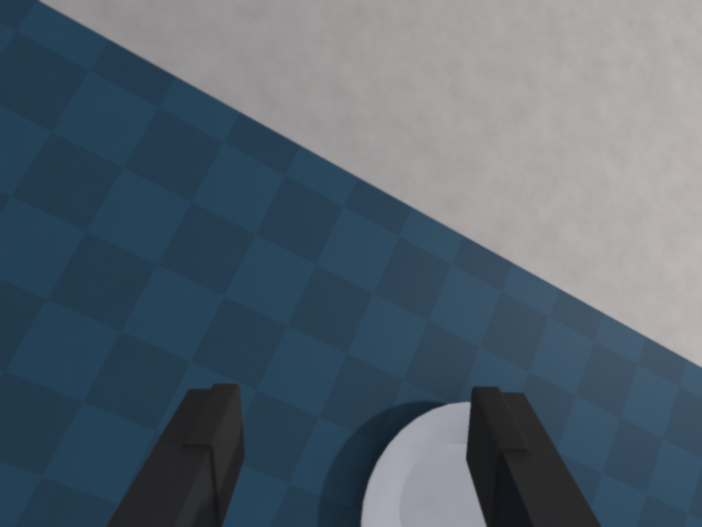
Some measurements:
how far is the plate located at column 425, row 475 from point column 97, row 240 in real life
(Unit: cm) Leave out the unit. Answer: 27.7
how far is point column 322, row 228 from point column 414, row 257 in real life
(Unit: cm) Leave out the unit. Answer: 7.4
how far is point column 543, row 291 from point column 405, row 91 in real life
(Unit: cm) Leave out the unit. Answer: 85.4
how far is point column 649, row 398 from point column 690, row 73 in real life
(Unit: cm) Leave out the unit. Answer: 135.4
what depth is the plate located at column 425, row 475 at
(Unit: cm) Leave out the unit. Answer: 35.9
